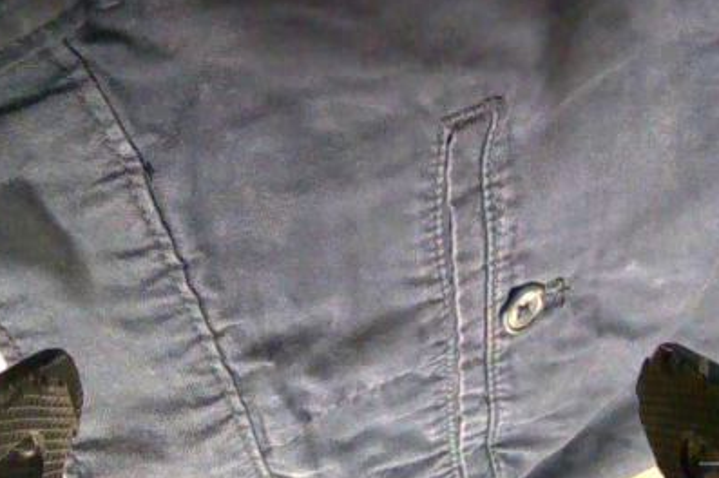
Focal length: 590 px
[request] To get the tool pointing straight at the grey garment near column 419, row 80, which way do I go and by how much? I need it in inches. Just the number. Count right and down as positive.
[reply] (0.5, -1.4)
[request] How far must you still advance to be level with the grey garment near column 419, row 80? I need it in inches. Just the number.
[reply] 1.7
